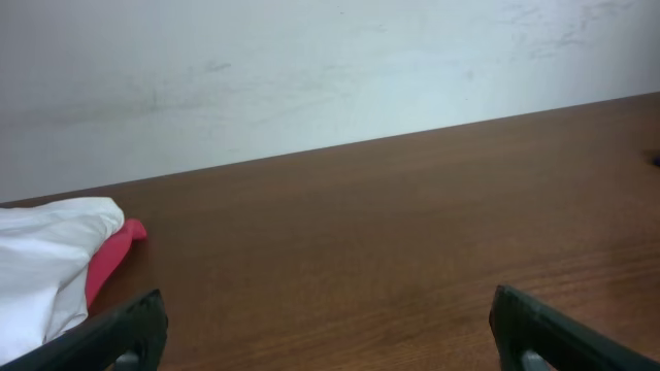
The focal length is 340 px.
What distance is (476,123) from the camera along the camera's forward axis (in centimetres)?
68.1

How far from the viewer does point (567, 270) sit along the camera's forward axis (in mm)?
320

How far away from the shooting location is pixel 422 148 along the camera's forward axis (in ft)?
1.953

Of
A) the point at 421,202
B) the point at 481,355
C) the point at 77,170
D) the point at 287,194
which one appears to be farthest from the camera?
the point at 77,170

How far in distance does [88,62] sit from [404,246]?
1.719 feet

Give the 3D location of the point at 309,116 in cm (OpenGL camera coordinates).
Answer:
(-3.9, 12.5, -60.5)

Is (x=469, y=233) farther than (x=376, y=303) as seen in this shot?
Yes

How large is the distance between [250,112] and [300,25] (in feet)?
0.543

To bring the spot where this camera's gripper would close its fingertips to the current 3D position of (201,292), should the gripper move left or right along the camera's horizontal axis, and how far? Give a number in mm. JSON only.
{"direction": "left", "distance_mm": 132}

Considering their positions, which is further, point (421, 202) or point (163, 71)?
point (163, 71)

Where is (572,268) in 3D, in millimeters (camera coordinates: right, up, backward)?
(234, -80, -322)

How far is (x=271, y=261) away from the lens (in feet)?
1.226

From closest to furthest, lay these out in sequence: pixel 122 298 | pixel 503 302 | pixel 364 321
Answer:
1. pixel 503 302
2. pixel 364 321
3. pixel 122 298

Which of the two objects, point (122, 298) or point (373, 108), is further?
point (373, 108)

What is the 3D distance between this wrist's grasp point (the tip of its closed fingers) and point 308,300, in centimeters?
23.7

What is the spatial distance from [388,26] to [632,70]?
1.869ft

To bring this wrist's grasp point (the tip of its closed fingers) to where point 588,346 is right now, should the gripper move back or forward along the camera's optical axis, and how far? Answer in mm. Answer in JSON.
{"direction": "back", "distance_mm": 34}

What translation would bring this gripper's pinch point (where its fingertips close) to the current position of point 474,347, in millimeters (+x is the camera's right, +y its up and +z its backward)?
(113, -93, -166)

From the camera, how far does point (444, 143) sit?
60.4 cm

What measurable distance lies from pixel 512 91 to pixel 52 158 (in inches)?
33.12

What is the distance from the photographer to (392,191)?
1.570 feet

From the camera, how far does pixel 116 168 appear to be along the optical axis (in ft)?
1.872

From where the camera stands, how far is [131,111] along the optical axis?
0.536m

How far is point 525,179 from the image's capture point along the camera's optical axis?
473 mm

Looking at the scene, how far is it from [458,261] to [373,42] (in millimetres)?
397

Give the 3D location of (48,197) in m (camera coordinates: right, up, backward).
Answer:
(-0.477, -0.019, -0.558)

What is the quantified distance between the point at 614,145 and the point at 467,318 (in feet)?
1.518
